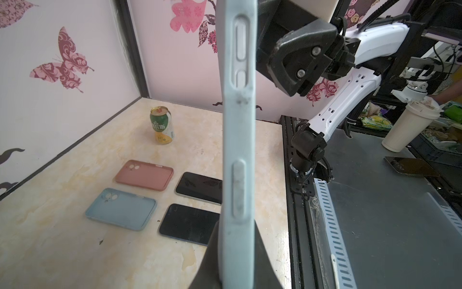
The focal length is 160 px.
I'm wondering whether the phone case located at (140, 174) is less wide than 20 cm.
Answer: yes
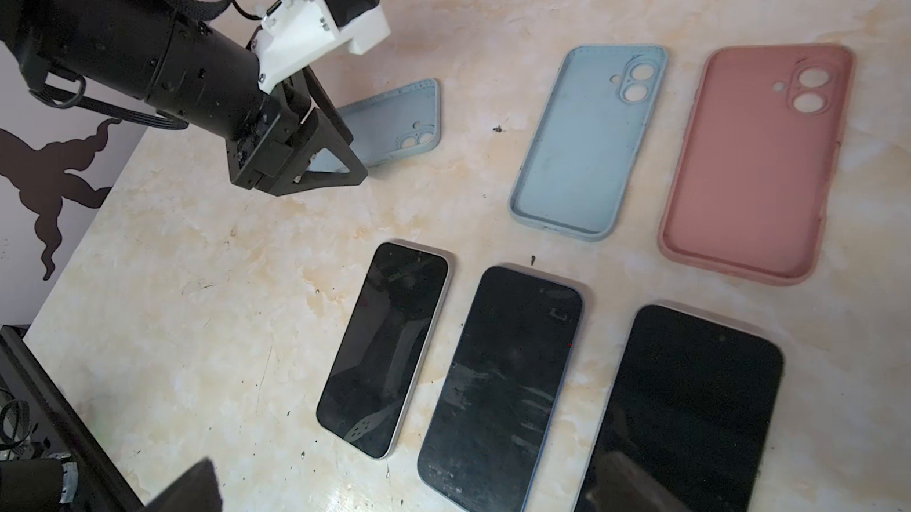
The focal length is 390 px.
I'm wondering whether the light blue case located at (568, 193) is less wide than 3.8 cm.
Answer: no
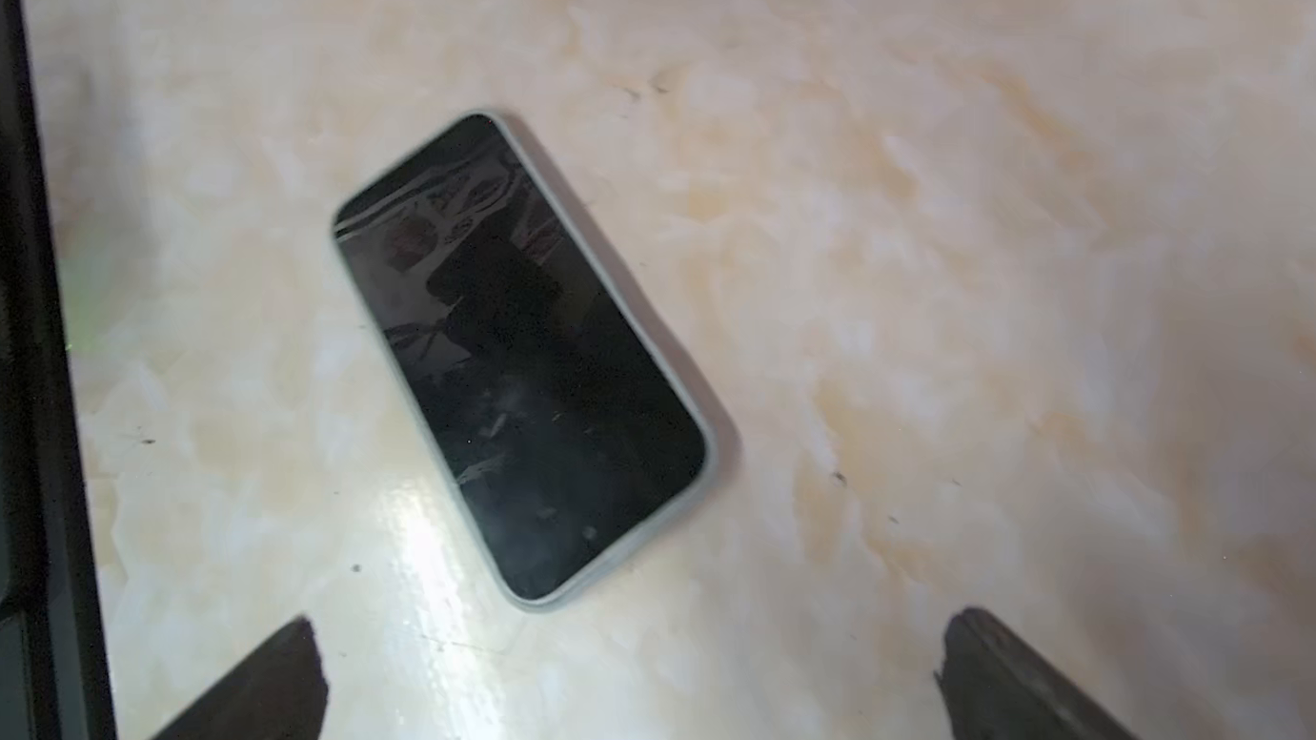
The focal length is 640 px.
I'm wondering whether the phone is less wide than 9 cm.
Answer: yes
